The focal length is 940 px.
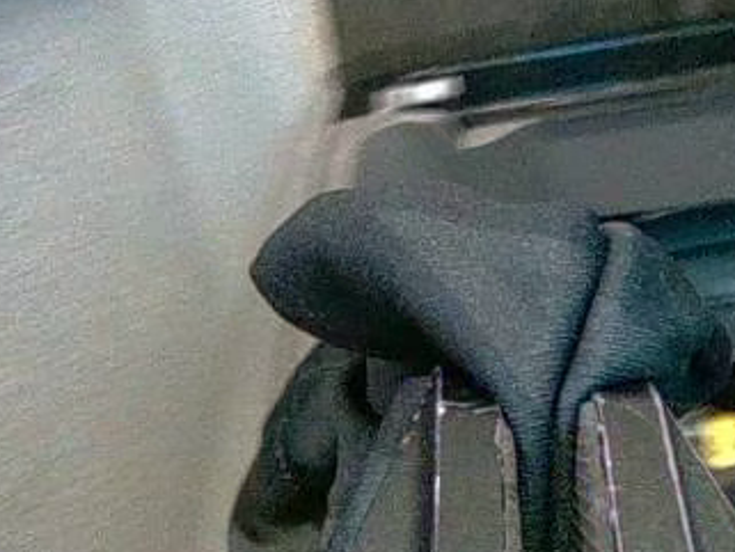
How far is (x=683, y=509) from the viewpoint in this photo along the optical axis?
7.5 cm

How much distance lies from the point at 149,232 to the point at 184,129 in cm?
11.5

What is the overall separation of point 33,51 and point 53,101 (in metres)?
0.030

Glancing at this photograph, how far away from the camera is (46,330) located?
18.77 inches

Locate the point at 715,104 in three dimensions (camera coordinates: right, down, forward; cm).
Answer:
(18.7, -9.2, 48.9)

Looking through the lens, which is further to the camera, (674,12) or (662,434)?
(674,12)

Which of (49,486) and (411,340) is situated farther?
(49,486)

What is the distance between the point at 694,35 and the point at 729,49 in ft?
0.067

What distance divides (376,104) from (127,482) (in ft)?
0.839

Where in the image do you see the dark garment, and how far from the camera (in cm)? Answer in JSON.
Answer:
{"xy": [495, 276], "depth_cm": 9.7}

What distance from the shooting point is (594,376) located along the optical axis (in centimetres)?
8.7

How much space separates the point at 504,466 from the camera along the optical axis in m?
0.080

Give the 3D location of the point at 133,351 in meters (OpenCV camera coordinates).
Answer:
(-0.141, 0.045, 0.576)

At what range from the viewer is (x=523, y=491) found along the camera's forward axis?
0.083 metres

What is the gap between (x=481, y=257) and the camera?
0.100 m

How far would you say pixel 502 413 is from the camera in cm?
8.5

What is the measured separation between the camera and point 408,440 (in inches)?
3.36

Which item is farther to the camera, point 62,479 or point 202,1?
point 202,1
